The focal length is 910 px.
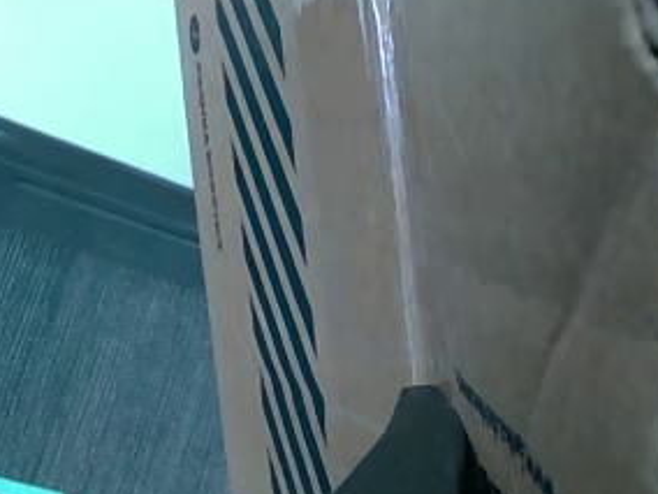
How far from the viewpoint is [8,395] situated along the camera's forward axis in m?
0.94

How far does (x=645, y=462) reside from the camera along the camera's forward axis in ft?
0.18

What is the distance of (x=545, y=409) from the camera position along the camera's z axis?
0.07m

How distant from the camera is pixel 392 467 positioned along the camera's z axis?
0.267 ft

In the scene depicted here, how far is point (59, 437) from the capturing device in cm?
95.3
